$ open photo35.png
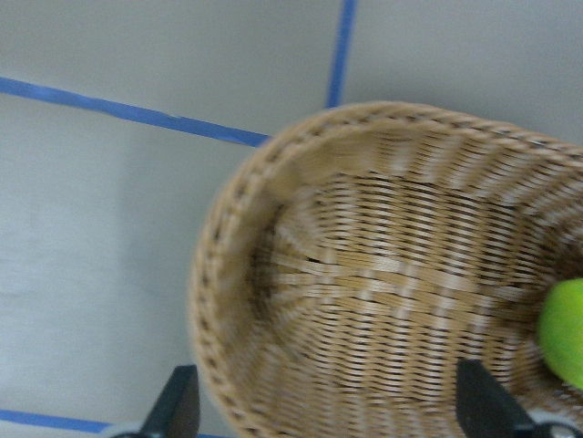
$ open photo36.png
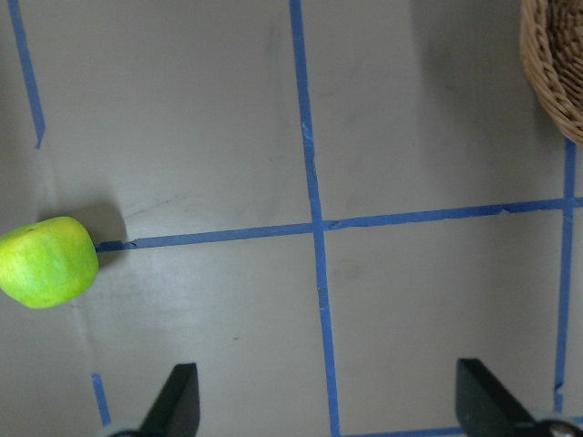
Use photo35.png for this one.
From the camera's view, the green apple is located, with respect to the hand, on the right.
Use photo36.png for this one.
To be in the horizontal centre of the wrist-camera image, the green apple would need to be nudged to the right.
